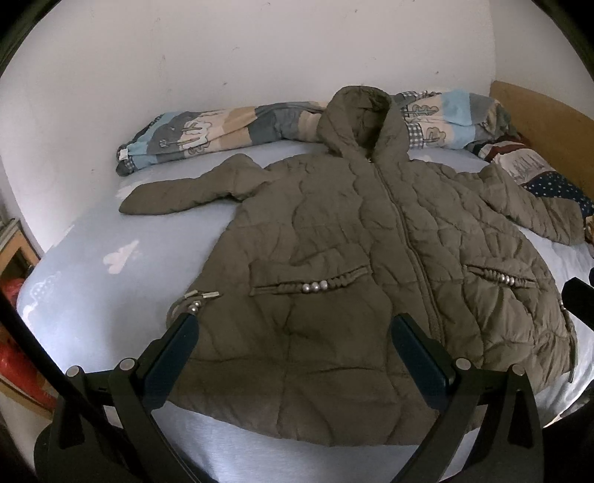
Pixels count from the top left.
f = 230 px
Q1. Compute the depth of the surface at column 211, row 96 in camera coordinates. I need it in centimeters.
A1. 101.1 cm

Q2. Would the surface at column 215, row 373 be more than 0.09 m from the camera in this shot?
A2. yes

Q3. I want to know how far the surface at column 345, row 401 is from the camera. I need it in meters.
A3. 0.149 m

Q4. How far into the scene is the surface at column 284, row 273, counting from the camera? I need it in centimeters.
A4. 24.5 cm

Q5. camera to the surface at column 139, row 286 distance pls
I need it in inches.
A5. 11.5 in

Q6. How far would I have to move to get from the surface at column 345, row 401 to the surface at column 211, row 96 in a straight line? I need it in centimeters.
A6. 139.3 cm

